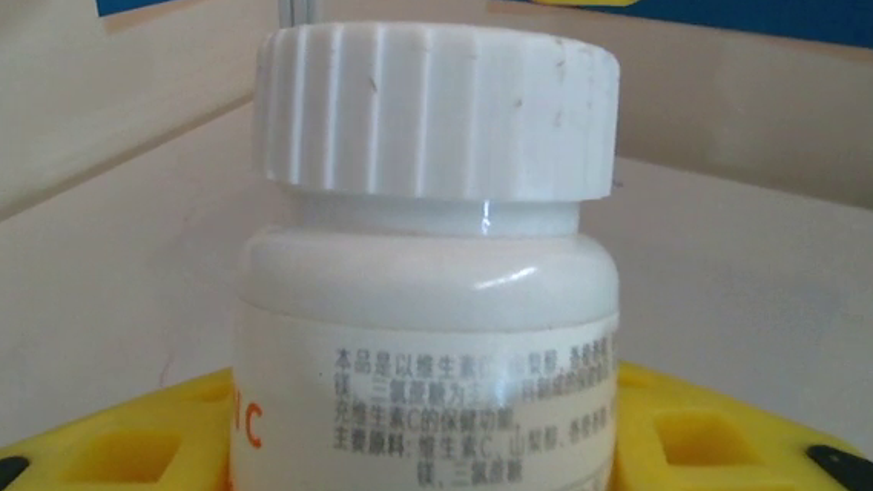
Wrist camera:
is the cap @ column 441, row 111 down or up from the white bottle @ column 427, row 326 in the frame -> up
Considering the gripper fingers open to 3 cm, is the cap @ column 441, row 111 too wide to fit between them? True or false? -> false
